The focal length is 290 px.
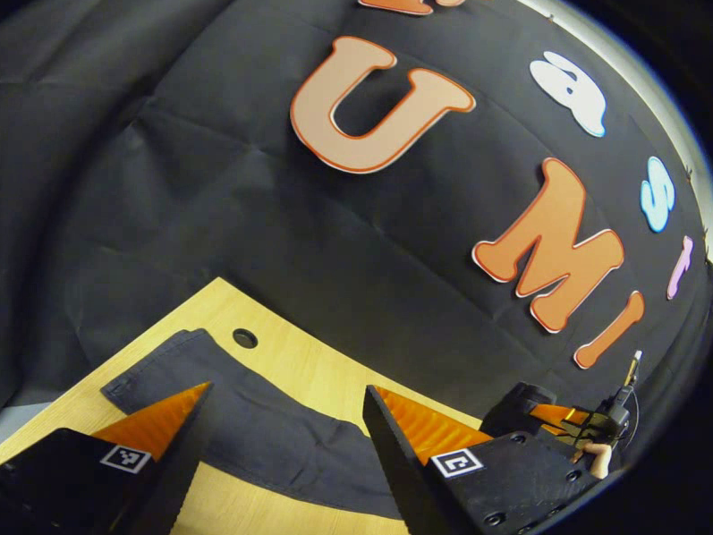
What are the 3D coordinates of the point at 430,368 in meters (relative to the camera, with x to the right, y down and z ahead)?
(0.213, 0.303, 0.718)

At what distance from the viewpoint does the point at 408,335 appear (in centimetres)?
67.9

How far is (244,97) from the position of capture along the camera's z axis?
0.451 meters

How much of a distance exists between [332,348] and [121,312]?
592 millimetres

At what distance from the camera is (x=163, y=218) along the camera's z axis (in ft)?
1.820

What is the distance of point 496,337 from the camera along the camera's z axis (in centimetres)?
64.1

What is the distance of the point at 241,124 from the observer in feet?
1.591

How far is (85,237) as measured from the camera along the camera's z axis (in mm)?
451

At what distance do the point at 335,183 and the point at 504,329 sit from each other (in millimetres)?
547

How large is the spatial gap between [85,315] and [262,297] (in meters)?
0.517

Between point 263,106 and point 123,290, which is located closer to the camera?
point 263,106

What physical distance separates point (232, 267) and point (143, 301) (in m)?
0.275

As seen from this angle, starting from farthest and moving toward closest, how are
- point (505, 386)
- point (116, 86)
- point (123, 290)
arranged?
point (505, 386)
point (123, 290)
point (116, 86)

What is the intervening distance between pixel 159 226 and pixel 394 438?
69.8cm

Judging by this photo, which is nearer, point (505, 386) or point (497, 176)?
point (497, 176)

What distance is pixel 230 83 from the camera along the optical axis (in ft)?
1.387

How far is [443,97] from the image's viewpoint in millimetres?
421

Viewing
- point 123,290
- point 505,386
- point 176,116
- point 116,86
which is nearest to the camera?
point 116,86

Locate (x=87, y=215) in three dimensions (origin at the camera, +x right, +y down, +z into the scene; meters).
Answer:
(-0.609, -0.146, 0.431)

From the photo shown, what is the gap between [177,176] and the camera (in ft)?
1.679

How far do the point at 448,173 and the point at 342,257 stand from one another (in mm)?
297

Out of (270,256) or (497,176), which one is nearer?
(497,176)

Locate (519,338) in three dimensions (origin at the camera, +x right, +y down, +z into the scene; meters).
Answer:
(0.429, 0.198, 0.632)
